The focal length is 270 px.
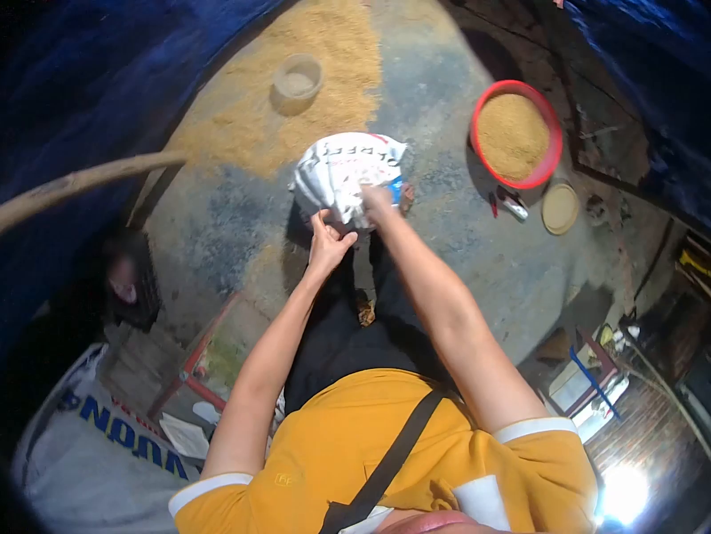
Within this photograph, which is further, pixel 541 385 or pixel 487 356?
pixel 541 385

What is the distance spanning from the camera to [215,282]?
4.040 ft

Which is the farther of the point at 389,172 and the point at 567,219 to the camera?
the point at 567,219

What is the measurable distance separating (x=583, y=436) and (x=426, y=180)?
270.0 cm

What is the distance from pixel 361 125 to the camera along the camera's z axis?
0.95m

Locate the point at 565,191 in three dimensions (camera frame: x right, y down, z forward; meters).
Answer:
(1.097, -0.399, 1.083)

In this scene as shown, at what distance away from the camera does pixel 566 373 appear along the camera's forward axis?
1634 mm

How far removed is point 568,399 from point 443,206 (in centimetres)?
193.8

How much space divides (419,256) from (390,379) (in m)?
0.17

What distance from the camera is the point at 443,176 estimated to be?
3.523ft

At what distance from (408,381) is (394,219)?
0.788 ft

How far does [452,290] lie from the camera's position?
318 mm

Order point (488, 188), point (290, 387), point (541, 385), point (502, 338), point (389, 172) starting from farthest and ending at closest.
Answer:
point (541, 385) → point (502, 338) → point (488, 188) → point (389, 172) → point (290, 387)

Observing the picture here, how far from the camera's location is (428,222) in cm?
113.4

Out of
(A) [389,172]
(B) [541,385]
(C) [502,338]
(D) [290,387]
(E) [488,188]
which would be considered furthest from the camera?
(B) [541,385]

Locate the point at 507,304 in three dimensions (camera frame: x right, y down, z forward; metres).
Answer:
(0.841, 0.209, 1.341)

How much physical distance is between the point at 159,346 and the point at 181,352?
0.513 ft

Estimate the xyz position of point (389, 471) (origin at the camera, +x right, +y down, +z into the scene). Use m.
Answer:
(0.026, 0.177, 0.186)

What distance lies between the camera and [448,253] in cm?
120.3

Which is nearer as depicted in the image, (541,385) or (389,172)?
(389,172)

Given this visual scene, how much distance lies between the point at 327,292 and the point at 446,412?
18.19 inches

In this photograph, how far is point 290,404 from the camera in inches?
16.17

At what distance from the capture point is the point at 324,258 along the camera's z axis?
0.45 metres
